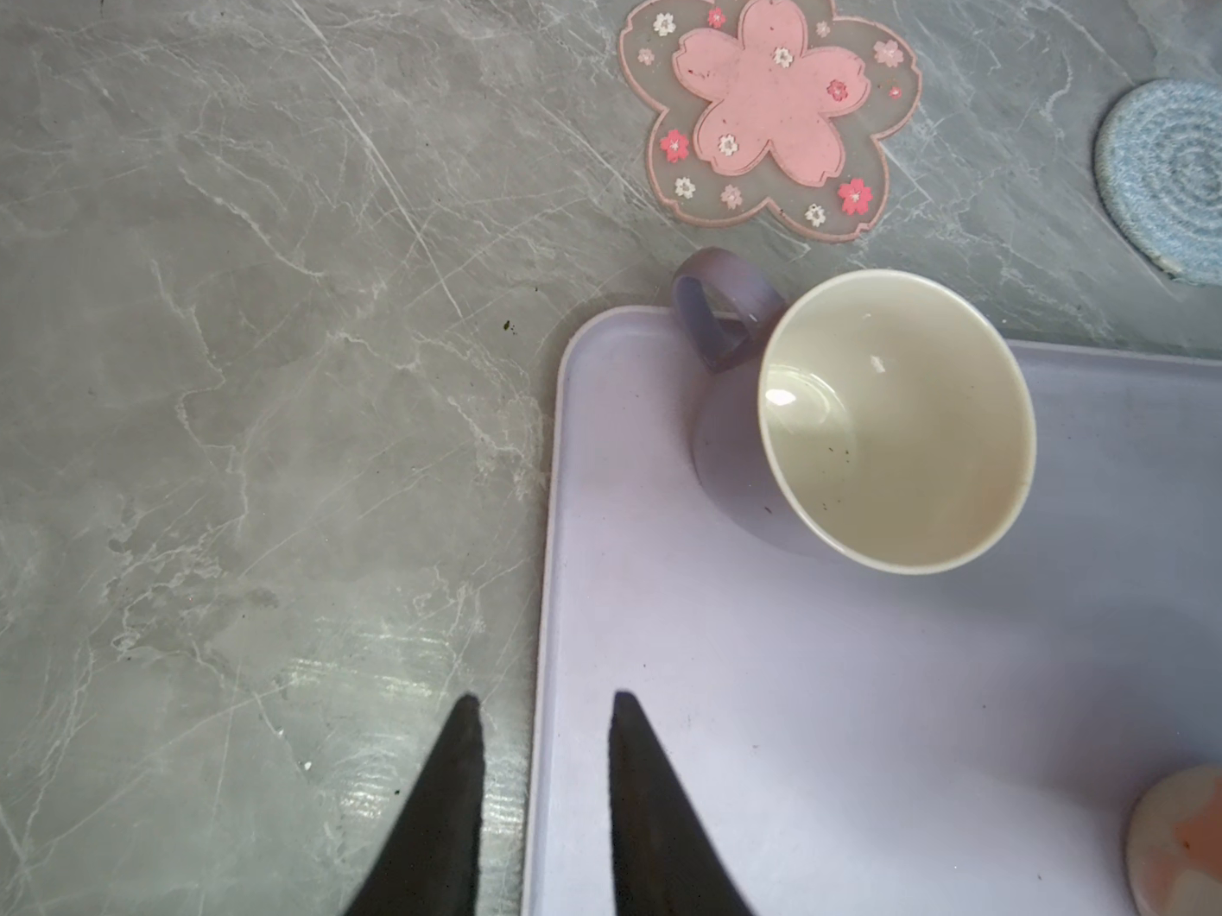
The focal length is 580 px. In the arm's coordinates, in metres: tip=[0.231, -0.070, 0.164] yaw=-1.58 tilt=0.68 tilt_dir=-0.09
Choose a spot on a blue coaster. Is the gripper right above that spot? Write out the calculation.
Blue coaster: pixel (1198, 171)
Going straight down, the gripper lands at: (517, 609)
Error right in the picture ≈ 0.340 m
Error up in the picture ≈ 0.195 m
Picture right, in the arm's axes = (cos(yaw), sin(yaw)) = (cos(-1.58), sin(-1.58)) = (-0.009, -1.000)
Picture up, in the arm's axes = (-sin(yaw), cos(yaw)) = (1.000, -0.009)
Move = error right * picture right + error up * picture up = 0.340 * (-0.009, -1.000) + 0.195 * (1.000, -0.009) = (0.192, -0.342) m
Target = tip + move = (0.231, -0.070) + (0.192, -0.342) = (0.423, -0.412) m
Length of the move = sqrt(0.192^2 + (-0.342)^2) = 0.392 m
Lined up (within 0.02 m)? 0.392 >= 0.02, so no
